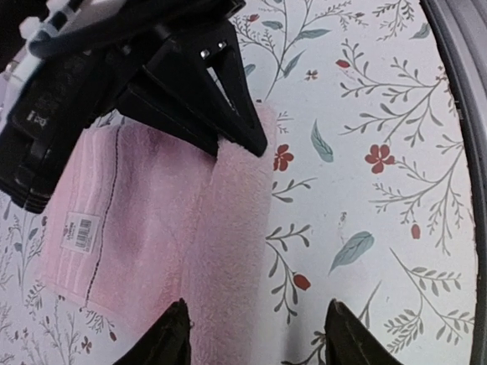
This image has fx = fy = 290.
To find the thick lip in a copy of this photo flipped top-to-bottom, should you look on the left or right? Right.
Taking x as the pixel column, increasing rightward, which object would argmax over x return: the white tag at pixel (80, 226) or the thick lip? The thick lip.
